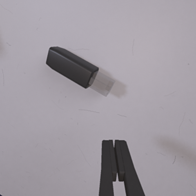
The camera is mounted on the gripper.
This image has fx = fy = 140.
### What distance separates pixel <149, 46> from the camera?
a: 12.2 centimeters
b: 6.0 centimeters
c: 8.6 centimeters
c

### Which is the more distant of pixel <189, 159> and pixel <28, 179>?
a: pixel <28, 179>
b: pixel <189, 159>
a

### Along the viewing direction, how far away is the plug at <79, 70>?
a: 14.5 centimeters
b: 9.5 centimeters
b

